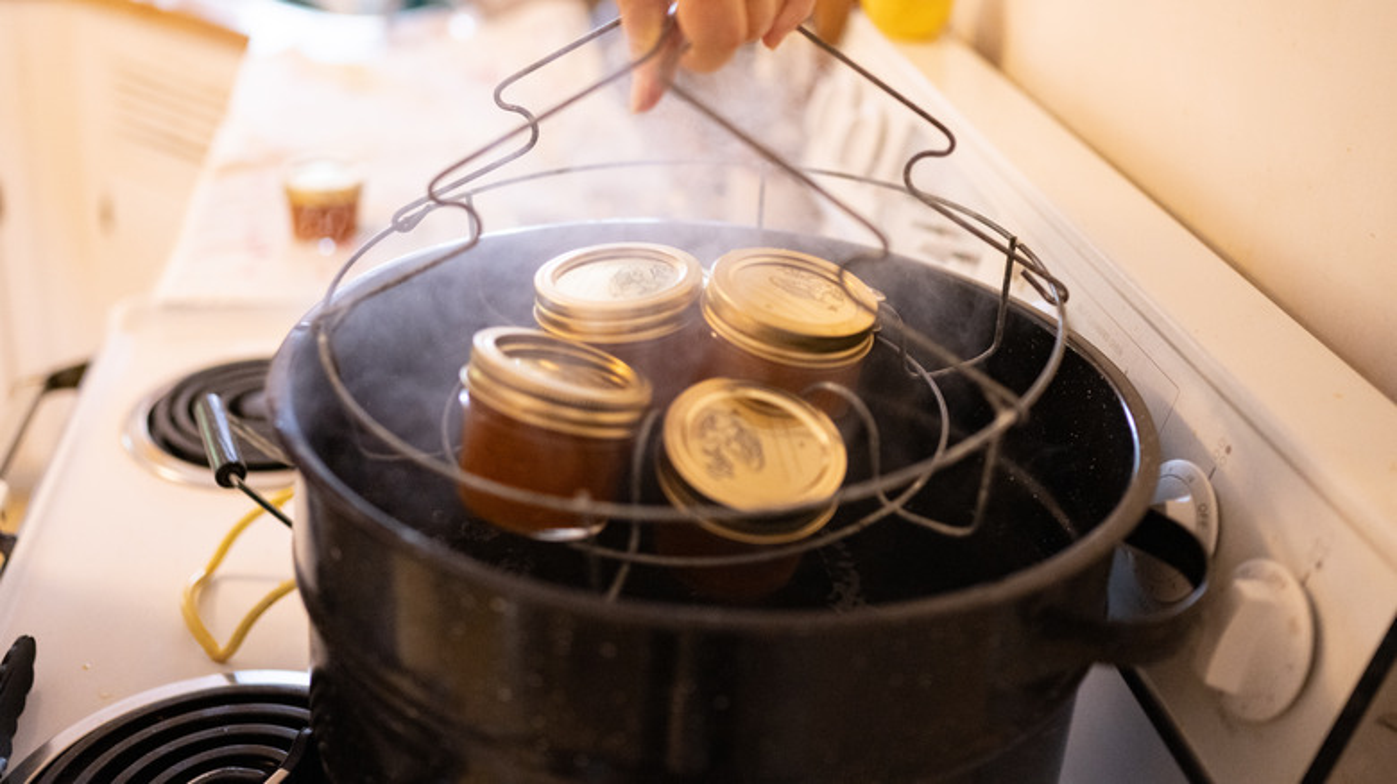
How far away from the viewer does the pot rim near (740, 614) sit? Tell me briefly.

55.2 centimeters or so.

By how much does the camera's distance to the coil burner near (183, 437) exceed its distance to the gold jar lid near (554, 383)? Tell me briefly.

About 39.6 centimeters further away.

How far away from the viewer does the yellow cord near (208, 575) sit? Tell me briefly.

It's 90.3 centimeters away.

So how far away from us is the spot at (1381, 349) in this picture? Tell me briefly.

Depth: 72.3 centimeters.

